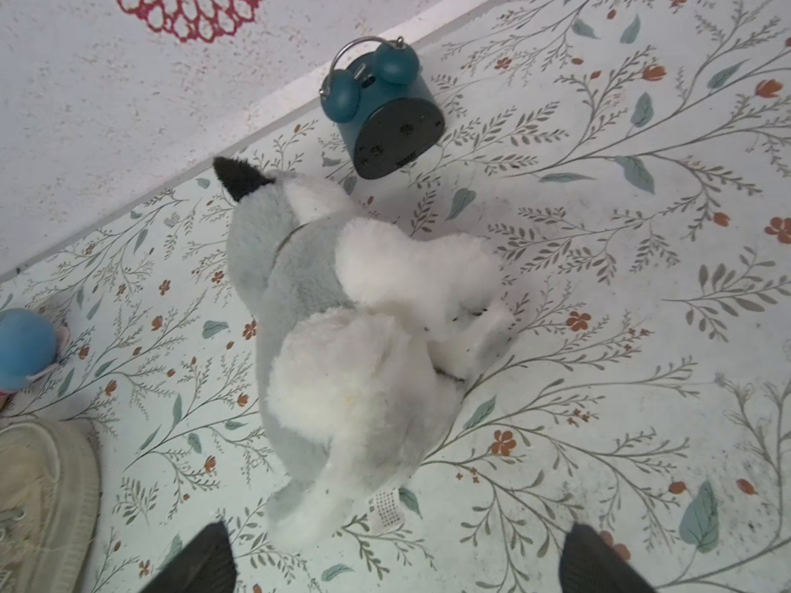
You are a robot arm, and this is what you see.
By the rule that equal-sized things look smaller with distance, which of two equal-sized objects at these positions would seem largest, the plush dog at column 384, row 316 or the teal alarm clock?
The plush dog
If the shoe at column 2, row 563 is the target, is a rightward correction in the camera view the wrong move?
Yes
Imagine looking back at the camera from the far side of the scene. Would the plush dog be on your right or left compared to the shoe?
Left
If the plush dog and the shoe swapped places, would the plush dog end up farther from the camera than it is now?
Yes
